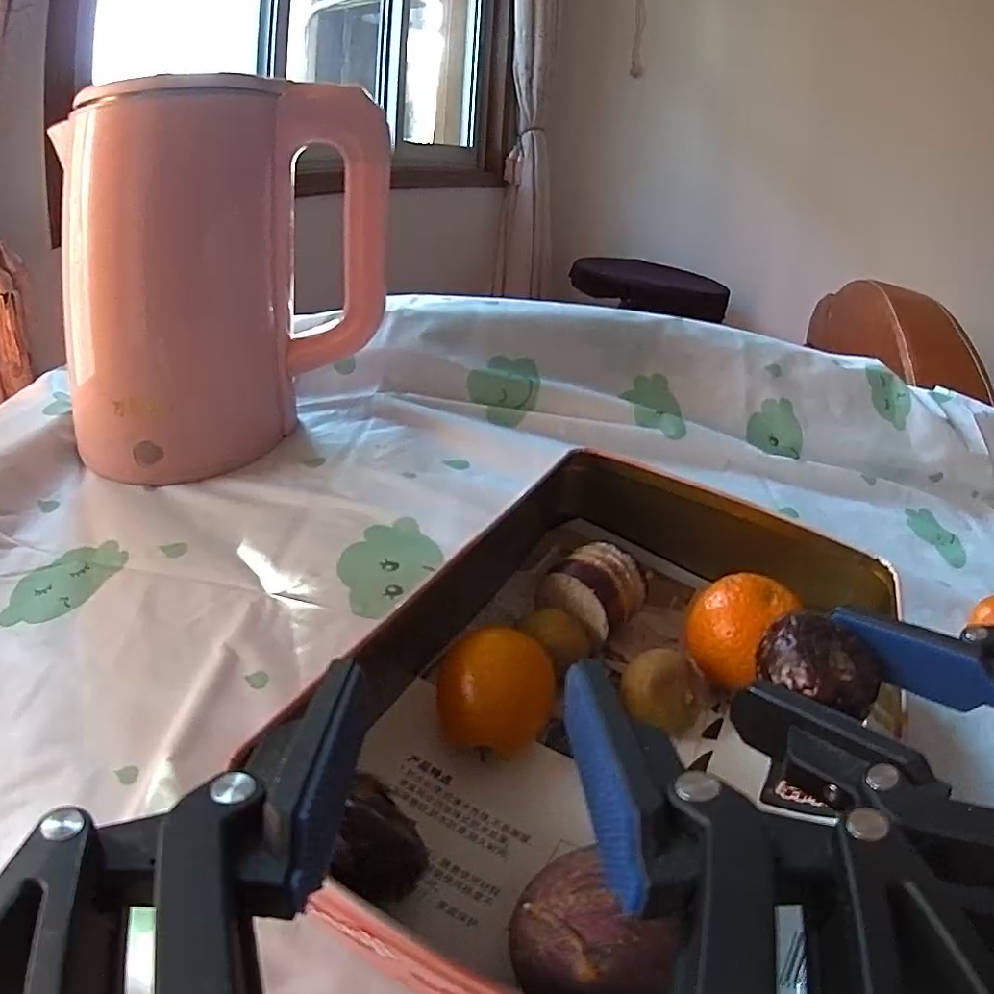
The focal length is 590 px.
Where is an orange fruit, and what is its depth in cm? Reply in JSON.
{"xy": [492, 675], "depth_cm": 15.9}
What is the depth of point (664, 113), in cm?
186.9
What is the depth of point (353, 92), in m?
0.242
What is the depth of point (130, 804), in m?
0.142
